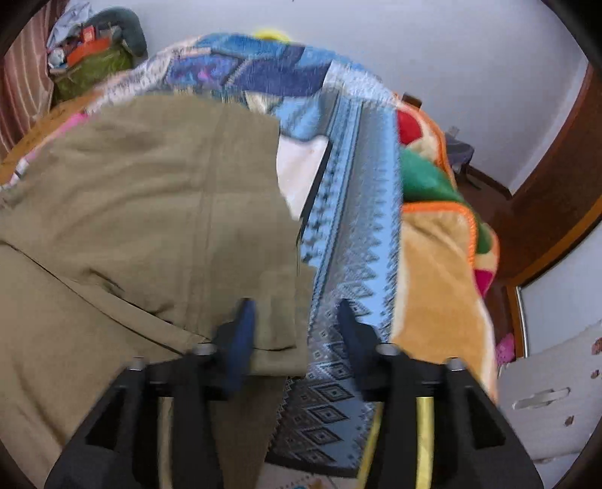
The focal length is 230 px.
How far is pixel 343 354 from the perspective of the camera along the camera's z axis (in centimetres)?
13.6

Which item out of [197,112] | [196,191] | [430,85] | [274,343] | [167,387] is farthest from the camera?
[430,85]

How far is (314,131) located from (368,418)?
0.281m

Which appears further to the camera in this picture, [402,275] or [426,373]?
[402,275]

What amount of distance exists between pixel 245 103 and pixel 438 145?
256mm

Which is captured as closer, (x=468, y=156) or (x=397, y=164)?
(x=397, y=164)

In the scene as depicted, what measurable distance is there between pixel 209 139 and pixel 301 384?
0.209 m

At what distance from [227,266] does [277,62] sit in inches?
20.51

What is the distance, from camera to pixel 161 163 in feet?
0.492

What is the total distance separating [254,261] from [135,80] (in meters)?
0.622

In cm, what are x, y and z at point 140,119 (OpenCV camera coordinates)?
(-15.2, -12.1, 16.0)

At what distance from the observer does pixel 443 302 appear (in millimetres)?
168

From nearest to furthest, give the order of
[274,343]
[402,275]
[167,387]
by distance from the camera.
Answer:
[167,387], [274,343], [402,275]

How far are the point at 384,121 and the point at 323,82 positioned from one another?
0.131 metres

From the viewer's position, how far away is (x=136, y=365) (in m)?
0.062

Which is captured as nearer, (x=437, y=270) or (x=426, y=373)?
(x=426, y=373)

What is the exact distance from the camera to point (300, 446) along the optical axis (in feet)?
0.320

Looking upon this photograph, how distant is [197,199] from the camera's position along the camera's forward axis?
14.9cm

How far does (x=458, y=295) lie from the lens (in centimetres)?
17.3

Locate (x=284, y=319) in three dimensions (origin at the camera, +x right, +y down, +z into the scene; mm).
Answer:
(-9, 42, 126)

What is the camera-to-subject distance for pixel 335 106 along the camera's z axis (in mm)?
282

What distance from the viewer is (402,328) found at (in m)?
0.154

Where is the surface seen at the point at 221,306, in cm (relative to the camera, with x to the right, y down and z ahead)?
(-4.3, 3.4, 12.0)
